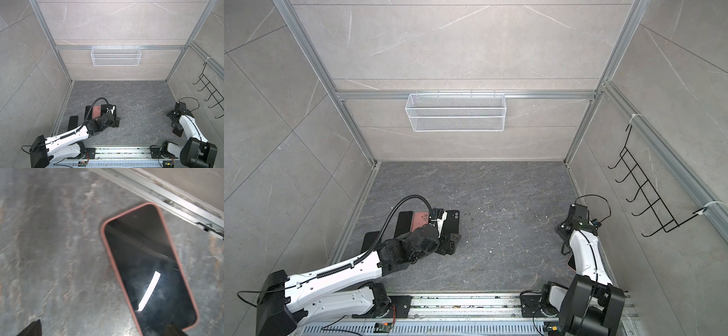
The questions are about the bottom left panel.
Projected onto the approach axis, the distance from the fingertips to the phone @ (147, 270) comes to 6.7 centimeters.
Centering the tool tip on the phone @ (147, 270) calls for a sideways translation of 5.5 centimeters to the right.
